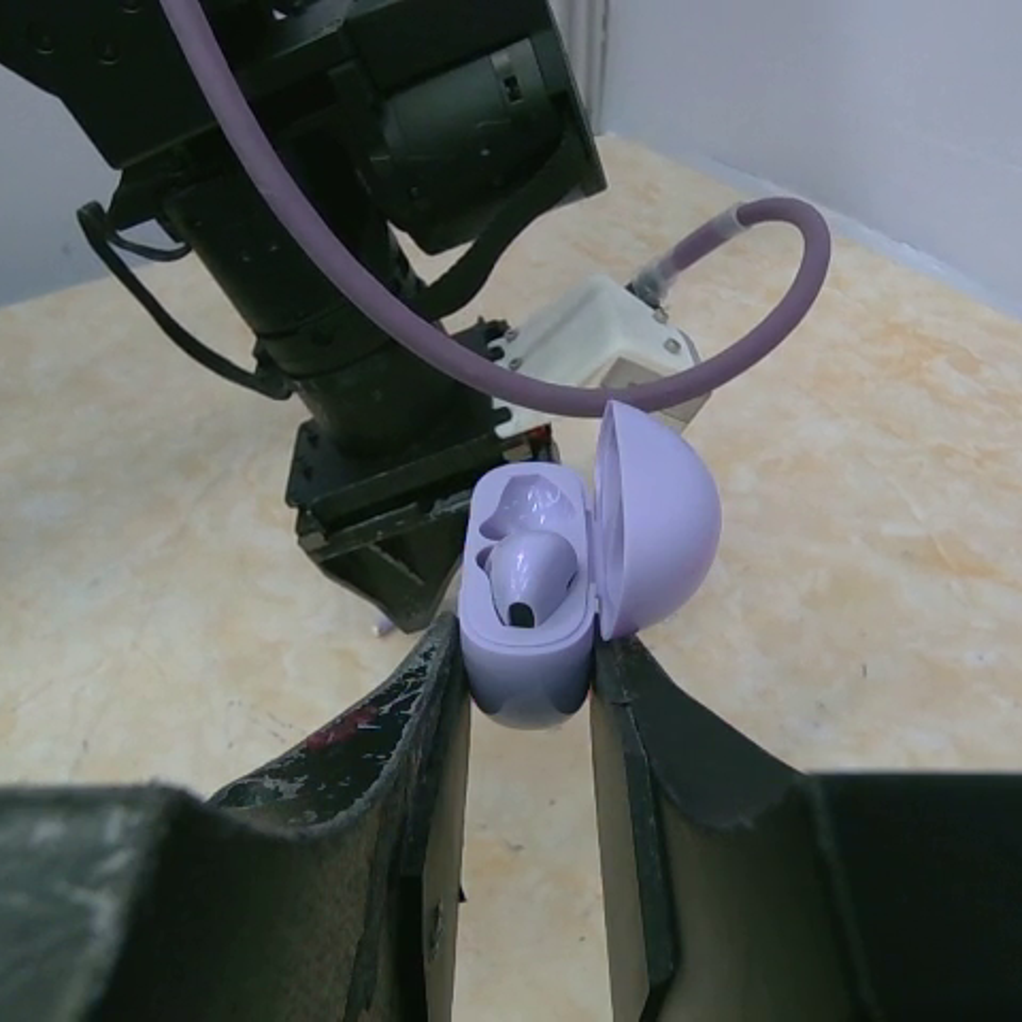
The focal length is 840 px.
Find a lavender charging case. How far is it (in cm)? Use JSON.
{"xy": [558, 565], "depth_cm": 12.4}
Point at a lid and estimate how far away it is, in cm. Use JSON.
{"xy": [658, 512], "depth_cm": 11.6}
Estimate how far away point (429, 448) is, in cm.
28.2
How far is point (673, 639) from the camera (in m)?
0.387
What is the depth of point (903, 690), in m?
0.368
